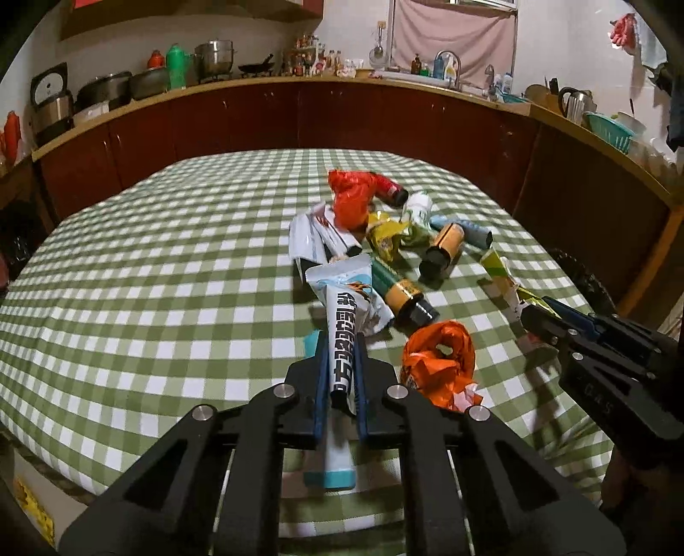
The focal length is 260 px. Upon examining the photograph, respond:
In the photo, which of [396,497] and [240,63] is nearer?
[396,497]

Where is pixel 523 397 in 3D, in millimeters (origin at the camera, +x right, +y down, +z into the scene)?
(118, 80, 130)

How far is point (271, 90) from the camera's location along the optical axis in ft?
4.634

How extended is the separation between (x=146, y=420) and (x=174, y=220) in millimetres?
241

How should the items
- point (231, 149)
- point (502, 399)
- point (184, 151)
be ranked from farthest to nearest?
1. point (231, 149)
2. point (184, 151)
3. point (502, 399)

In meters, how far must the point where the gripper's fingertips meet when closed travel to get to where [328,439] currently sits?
0.048

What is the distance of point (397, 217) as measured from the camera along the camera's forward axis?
28.5 cm

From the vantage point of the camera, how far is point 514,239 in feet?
0.868

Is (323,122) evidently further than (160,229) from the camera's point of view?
Yes

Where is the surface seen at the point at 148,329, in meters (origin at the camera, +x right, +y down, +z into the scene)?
(-0.147, 0.040, 0.157)

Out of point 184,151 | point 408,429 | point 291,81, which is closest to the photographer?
point 408,429

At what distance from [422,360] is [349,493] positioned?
76 mm

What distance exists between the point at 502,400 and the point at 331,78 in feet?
6.700

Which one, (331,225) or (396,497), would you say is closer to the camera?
(396,497)

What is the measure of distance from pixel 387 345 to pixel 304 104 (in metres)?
2.098

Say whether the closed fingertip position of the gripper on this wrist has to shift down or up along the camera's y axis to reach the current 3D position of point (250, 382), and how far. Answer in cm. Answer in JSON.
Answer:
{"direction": "down", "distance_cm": 2.7}

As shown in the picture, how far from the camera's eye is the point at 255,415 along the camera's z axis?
0.213ft

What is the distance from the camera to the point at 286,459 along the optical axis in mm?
105

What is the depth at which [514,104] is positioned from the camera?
590mm

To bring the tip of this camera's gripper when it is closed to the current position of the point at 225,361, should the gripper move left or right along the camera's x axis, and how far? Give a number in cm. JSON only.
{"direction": "left", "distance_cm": 7.3}

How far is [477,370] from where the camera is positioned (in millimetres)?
148

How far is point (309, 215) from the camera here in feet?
0.717

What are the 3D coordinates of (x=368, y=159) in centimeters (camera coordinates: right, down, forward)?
(5.1, -23.4, 49.2)

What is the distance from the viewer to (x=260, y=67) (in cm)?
144.5

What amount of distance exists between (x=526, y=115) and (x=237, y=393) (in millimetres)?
769

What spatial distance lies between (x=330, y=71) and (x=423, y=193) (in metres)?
2.188

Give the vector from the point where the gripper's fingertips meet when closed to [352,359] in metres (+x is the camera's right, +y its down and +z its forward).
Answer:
(0.004, -0.001, -0.026)
